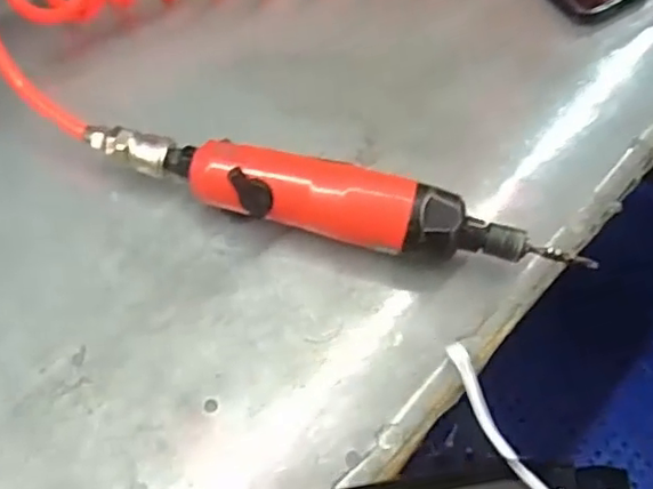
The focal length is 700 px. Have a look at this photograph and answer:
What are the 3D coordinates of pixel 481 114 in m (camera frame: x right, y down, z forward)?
(0.098, -0.082, 0.440)

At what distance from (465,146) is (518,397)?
0.832 meters

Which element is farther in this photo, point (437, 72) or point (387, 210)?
point (437, 72)

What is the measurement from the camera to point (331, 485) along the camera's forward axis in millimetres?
336

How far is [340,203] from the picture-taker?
0.364 m

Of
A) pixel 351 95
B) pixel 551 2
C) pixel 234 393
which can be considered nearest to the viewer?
pixel 234 393

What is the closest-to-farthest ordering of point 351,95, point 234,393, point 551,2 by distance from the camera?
1. point 234,393
2. point 351,95
3. point 551,2

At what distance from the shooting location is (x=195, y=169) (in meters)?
0.379

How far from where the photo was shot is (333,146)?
0.435 m

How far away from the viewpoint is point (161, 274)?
386 millimetres

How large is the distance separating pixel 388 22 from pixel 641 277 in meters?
0.815

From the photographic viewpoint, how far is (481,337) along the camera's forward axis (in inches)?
14.63

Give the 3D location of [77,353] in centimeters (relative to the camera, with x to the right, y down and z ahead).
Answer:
(-13.0, 5.7, 36.4)

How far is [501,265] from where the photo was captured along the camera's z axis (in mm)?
395

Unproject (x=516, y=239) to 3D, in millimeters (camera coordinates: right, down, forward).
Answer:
(101, -3, 371)

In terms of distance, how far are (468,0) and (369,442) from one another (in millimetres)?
317

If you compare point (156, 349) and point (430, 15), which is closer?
point (156, 349)

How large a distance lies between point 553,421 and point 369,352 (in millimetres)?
892

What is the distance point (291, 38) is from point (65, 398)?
0.903ft

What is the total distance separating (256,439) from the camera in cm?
34.4

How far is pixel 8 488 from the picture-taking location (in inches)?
12.91

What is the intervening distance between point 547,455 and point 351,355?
89.7cm
